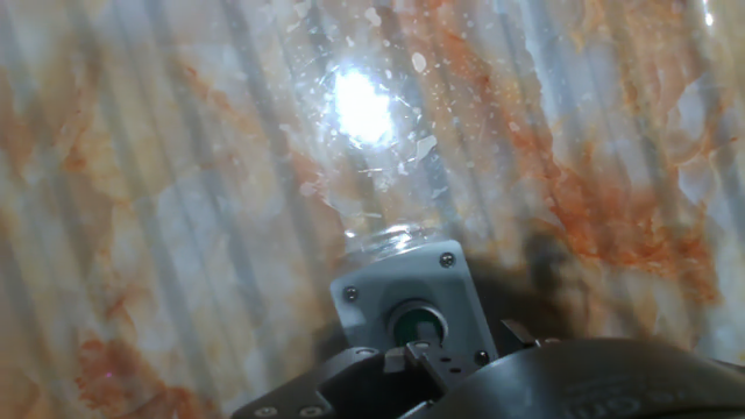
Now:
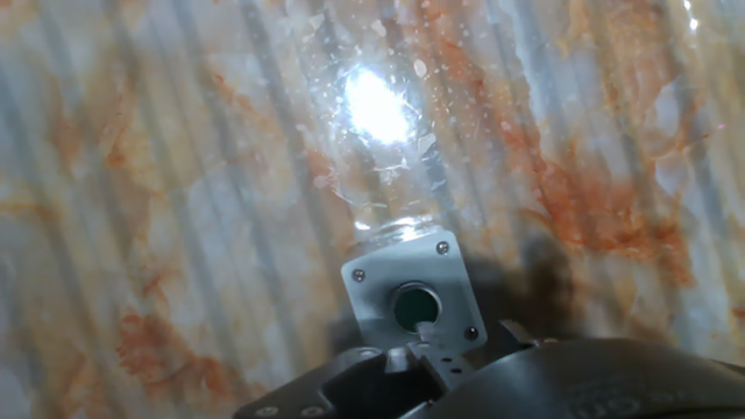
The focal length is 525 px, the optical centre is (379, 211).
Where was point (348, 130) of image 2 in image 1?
[338, 132]
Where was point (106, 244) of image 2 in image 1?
[63, 260]
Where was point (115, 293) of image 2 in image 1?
[73, 316]
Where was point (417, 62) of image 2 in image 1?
[415, 55]
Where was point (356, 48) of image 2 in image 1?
[348, 39]
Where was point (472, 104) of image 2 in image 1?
[476, 102]
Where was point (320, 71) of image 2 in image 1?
[307, 65]
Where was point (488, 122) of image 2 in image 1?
[494, 123]
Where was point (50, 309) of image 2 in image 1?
[0, 333]
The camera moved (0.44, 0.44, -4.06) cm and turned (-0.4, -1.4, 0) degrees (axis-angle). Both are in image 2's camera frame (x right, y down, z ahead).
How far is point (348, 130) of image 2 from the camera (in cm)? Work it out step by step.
Match in image 1: (338, 132)
Lens distortion: small
With the camera's turn undone = (338, 132) rotated by (0.4, 1.4, 0) degrees = (351, 128)
Shift in x = 351 - 348 = 3 px, too small to triangulate
Depth ≈ 37.2 cm
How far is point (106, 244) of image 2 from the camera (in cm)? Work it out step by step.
Match in image 1: (63, 260)
Lens distortion: small
With the camera's turn undone = (63, 260) rotated by (0.4, 1.4, 0) degrees = (80, 256)
Shift in x = 80 - 106 = -26 px
Pixels from centre = 80 - 379 = -299 px
Depth = (focal length · move right - pixels from centre · move ahead) / shift = (525 · 0.44 - (-299) · (-4.06)) / (-26) = (231 - 1213.94) / (-26) = -982.94 / (-26) = 37.8 cm
